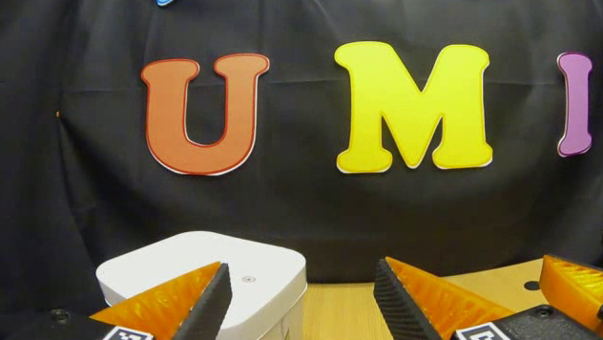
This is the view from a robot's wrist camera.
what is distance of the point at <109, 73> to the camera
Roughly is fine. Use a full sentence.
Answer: The distance between the lens and the point at <109, 73> is 62 cm.
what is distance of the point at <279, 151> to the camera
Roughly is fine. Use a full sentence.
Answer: The distance between the lens and the point at <279, 151> is 60 cm.
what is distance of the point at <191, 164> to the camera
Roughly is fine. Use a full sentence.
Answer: The distance between the lens and the point at <191, 164> is 62 cm.
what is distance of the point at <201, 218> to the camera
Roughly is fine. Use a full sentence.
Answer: The distance between the lens and the point at <201, 218> is 63 cm.
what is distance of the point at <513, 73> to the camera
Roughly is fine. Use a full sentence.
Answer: The distance between the lens and the point at <513, 73> is 55 cm.
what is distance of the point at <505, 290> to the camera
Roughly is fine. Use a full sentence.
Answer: The distance between the lens and the point at <505, 290> is 54 cm.
